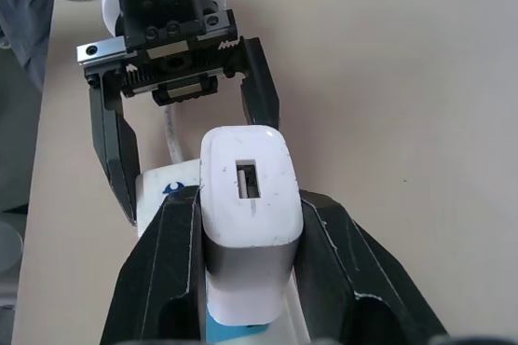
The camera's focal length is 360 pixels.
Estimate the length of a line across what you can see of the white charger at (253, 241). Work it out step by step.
True size ≈ 5.8 cm
Edge pixels: (245, 126), (259, 323)
Size in the image = sqrt((259 - 245)^2 + (323 - 126)^2) = 197 px
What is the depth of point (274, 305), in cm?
9.9
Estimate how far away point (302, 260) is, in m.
0.081
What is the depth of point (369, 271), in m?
0.063
